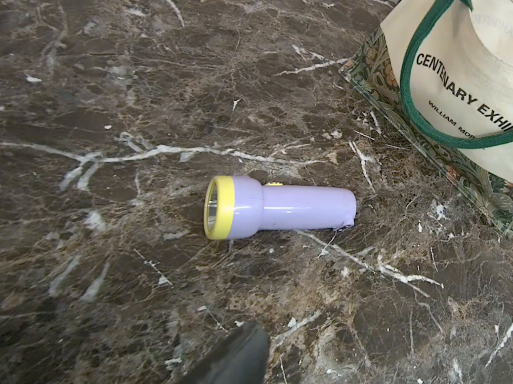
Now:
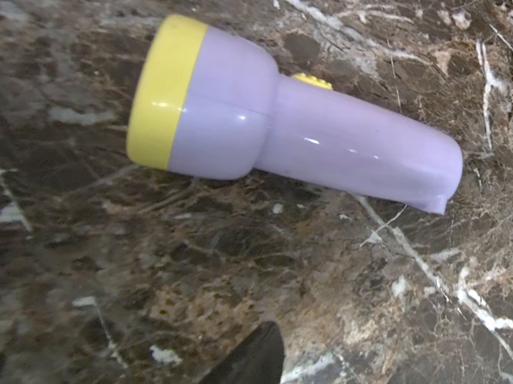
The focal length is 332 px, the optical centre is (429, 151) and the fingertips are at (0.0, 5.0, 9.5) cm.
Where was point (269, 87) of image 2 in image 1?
[260, 191]
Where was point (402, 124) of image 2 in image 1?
[319, 189]
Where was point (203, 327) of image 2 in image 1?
[255, 309]
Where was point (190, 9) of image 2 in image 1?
[204, 176]
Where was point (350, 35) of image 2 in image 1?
[280, 162]
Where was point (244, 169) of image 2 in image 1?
[257, 227]
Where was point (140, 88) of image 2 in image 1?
[217, 203]
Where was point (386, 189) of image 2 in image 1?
[321, 220]
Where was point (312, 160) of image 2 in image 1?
[282, 217]
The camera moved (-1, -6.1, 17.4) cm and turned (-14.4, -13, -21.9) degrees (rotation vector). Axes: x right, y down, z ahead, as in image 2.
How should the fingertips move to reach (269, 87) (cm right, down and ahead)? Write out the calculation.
In image 1: (260, 191)
Lens distortion: small
With the camera's turn undone = (260, 191) rotated by (14.4, 13, 21.9) degrees = (355, 60)
Parallax in x = 355 - 269 = 86 px
Pixels from centre = 355 - 429 = -74 px
Depth = (focal length * move right - pixels from centre * move ahead) / parallax = (332 * (-1) - (-74) * 17.4) / 86 = (-332 - (-1287.6)) / 86 = 955.6 / 86 = 11.1 cm
Right of the camera = (x - centre x) * depth / focal length = (269 - 429) * 11.1 / 332 = -5.3 cm
Down from the camera = (y - centre y) * depth / focal length = (87 - 151) * 11.1 / 332 = -2.1 cm
Offset = (right, down, depth) - fingertips = (-5.3, -2.1, 11.1) - (0.0, 5.0, 9.5) = (-5.3, -7.1, 1.6) cm
Between the fingers? no
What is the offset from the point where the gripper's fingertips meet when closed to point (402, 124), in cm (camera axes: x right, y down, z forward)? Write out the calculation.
In image 1: (319, 189)
Lens distortion: small, but non-square pixels can throw off triangulation
Depth by eye ≈ 14.3 cm
Right of the camera = (x - centre x) * depth / focal length = (402 - 429) * 14.3 / 332 = -1.2 cm
Down from the camera = (y - centre y) * depth / focal length = (124 - 151) * 14.3 / 332 = -1.2 cm
Offset = (right, down, depth) - fingertips = (-1.2, -1.2, 14.3) - (0.0, 5.0, 9.5) = (-1.2, -6.2, 4.8) cm
Between the fingers? no
